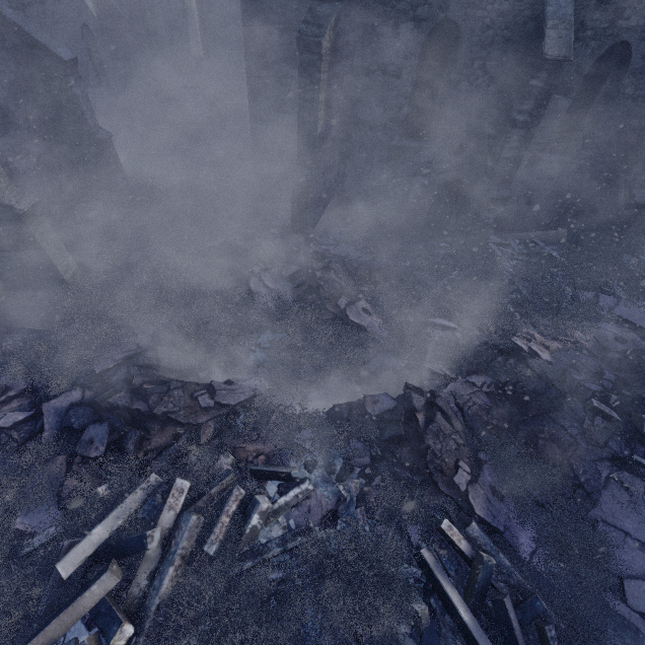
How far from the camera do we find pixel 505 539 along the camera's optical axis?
4795mm

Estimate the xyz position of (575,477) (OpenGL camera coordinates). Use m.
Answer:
(4.30, -2.63, -5.51)

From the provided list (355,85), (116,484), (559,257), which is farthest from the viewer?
(559,257)

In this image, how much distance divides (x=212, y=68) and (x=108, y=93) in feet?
15.3

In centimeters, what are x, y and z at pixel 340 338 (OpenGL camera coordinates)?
(39, -34, -707)

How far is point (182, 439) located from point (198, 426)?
0.32 meters

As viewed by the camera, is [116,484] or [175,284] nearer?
[116,484]

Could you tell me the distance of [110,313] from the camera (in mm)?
7169

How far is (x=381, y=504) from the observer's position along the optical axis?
512 cm

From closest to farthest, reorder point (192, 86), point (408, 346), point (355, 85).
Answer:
point (408, 346), point (355, 85), point (192, 86)

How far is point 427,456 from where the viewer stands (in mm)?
5257

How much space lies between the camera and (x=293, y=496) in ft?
17.0

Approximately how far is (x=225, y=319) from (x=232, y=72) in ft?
46.8

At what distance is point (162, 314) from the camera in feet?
24.8

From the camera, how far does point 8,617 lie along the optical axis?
407 centimetres

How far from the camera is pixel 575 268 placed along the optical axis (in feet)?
34.4

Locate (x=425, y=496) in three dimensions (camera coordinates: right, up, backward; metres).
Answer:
(1.63, -2.75, -5.12)

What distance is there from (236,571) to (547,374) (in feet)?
21.4

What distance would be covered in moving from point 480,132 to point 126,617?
12116 millimetres

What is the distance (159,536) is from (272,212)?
8974 mm

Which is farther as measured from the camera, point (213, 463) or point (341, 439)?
point (341, 439)

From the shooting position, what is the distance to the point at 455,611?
421 centimetres
